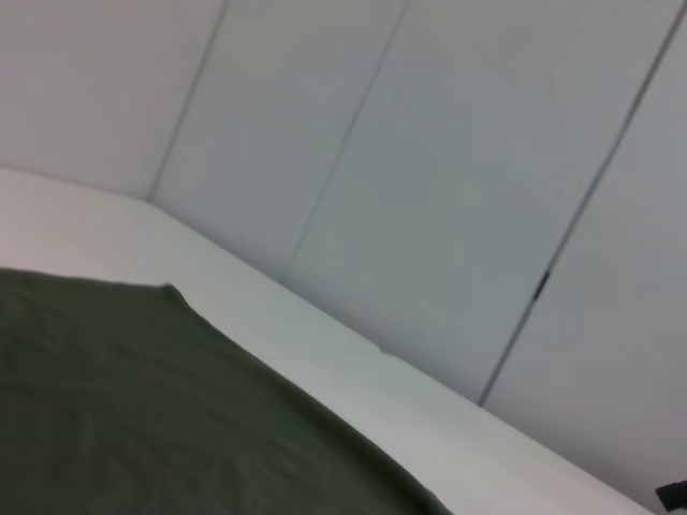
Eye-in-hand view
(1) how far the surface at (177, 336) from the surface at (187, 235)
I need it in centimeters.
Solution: 50.0 cm
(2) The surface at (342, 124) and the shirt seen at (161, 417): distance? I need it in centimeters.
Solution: 69.4 cm
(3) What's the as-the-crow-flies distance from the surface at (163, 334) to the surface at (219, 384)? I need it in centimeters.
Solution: 9.2 cm
